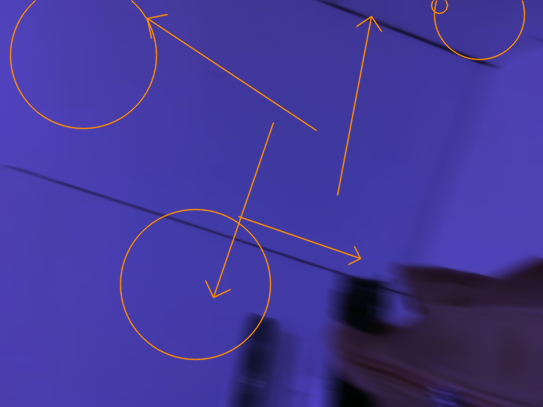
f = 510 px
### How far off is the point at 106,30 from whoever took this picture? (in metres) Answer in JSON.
{"result_m": 0.792}

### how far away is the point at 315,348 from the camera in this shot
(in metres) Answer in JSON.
{"result_m": 0.855}

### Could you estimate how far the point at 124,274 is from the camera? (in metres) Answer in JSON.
{"result_m": 0.815}

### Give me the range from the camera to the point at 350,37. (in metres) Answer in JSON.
{"result_m": 0.829}

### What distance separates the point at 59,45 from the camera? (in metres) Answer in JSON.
{"result_m": 0.786}

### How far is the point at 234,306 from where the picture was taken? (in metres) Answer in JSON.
{"result_m": 0.835}

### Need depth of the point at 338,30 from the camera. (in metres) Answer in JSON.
{"result_m": 0.827}

